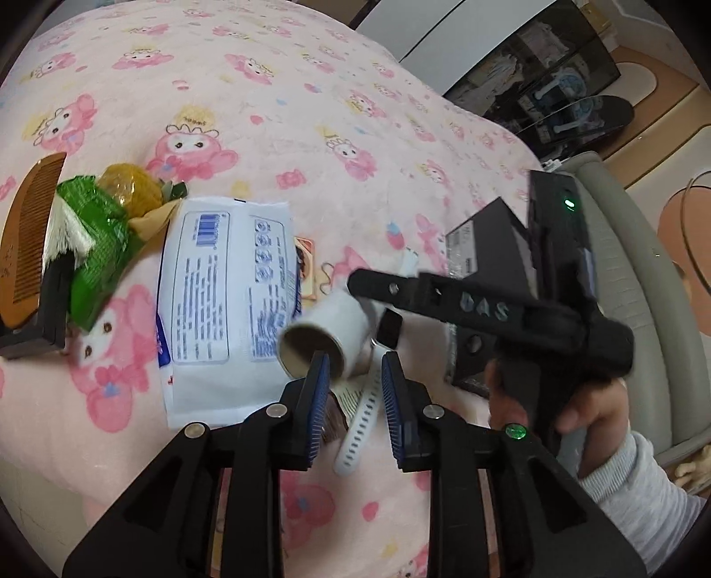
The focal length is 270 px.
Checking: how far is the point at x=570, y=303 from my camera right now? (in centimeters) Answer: 9.6 centimeters
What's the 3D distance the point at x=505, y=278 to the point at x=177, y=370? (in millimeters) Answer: 303 millimeters
